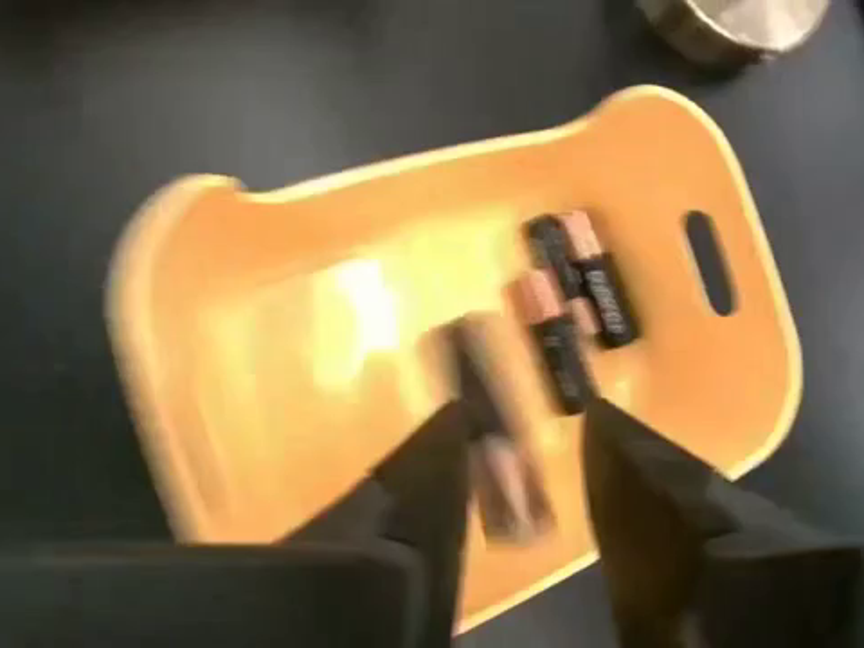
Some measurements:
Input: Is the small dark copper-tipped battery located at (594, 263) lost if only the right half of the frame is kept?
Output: No
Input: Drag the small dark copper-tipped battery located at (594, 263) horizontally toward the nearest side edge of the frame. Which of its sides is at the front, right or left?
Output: Right
